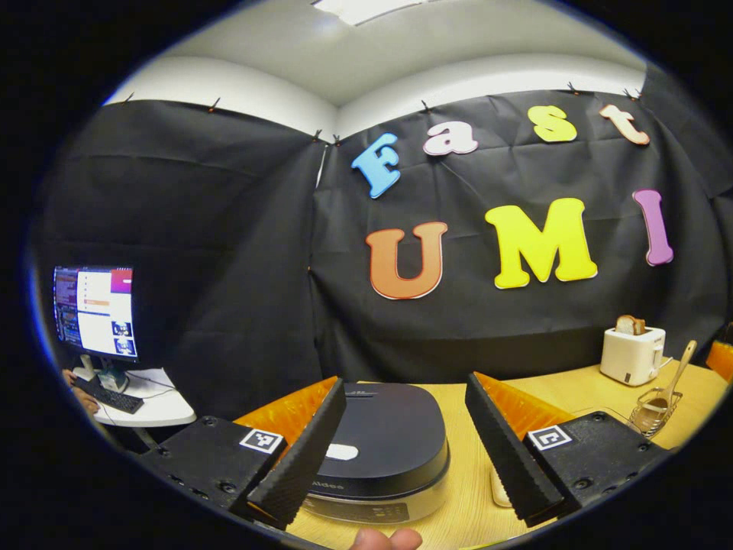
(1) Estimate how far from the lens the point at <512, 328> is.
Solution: The point at <512, 328> sits about 60.2 centimetres away.
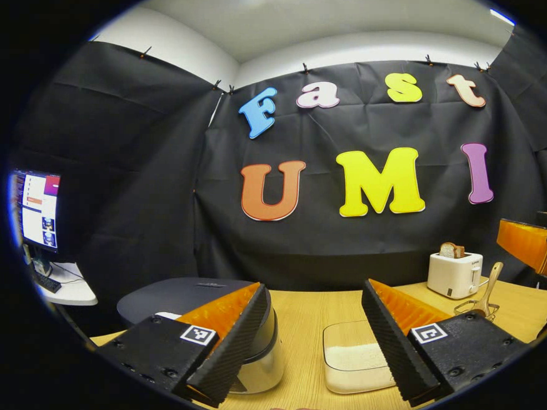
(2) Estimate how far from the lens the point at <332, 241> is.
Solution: The point at <332, 241> sits about 70.5 centimetres away.
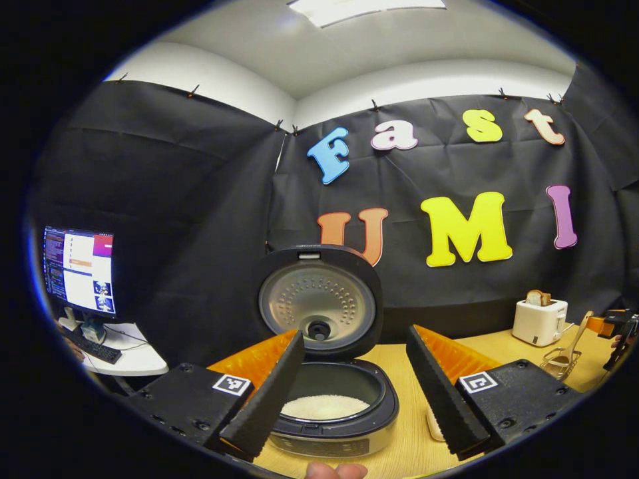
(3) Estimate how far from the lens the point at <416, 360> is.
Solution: The point at <416, 360> sits about 10.4 centimetres away.
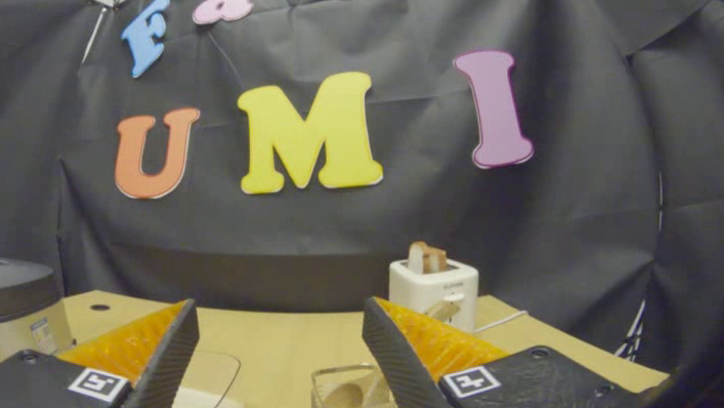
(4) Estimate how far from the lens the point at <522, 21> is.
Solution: The point at <522, 21> sits about 70.7 centimetres away.
